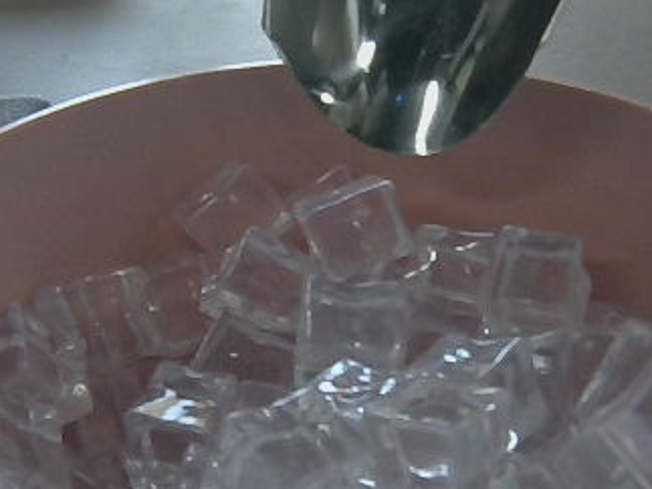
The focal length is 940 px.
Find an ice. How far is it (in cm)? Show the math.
Location: (356, 229)
Endpoints: (311, 247), (400, 214)
Apparent span = sqrt((400 - 311)^2 + (247 - 214)^2) = 95 px
Physical span: about 2.6 cm
Depth = focal length * physical span / apparent span = 940 * 2.6 / 95 = 25.7 cm
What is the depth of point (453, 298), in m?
0.23
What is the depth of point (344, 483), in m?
0.17
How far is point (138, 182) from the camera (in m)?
0.25
